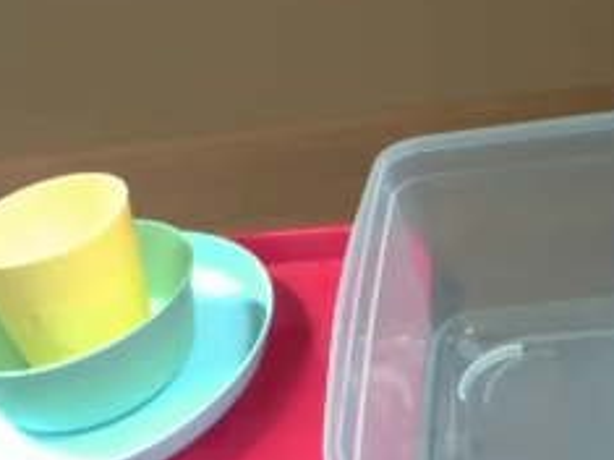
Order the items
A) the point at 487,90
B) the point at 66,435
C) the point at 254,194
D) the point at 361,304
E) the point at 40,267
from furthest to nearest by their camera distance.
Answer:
1. the point at 487,90
2. the point at 254,194
3. the point at 66,435
4. the point at 40,267
5. the point at 361,304

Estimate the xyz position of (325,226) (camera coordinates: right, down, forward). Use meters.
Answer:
(0.011, -0.003, 0.505)

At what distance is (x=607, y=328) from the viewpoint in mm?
367

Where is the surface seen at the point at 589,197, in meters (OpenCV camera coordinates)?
(0.115, -0.013, 0.340)

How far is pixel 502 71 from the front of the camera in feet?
1.960

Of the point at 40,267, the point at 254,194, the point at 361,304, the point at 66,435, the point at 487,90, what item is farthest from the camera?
the point at 487,90

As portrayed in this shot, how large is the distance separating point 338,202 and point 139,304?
173 millimetres

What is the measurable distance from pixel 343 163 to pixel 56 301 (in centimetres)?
25.3

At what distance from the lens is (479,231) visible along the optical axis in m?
0.357

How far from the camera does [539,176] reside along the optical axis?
33.7 centimetres

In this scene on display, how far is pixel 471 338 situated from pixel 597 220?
77 mm

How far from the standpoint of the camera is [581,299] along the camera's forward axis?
1.219ft

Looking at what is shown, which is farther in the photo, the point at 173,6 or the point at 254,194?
the point at 173,6

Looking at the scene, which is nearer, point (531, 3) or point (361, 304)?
point (361, 304)

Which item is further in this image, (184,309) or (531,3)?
(531,3)

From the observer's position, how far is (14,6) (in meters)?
0.638

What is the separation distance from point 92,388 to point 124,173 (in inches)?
11.43

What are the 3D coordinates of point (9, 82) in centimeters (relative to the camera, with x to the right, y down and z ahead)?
(-23.5, -11.8, 67.6)

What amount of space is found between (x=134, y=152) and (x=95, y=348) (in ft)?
1.019

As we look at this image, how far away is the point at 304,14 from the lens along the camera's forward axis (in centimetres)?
60.0

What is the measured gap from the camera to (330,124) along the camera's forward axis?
627 millimetres

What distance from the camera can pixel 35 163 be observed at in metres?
0.695

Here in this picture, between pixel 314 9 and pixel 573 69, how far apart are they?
7.47 inches
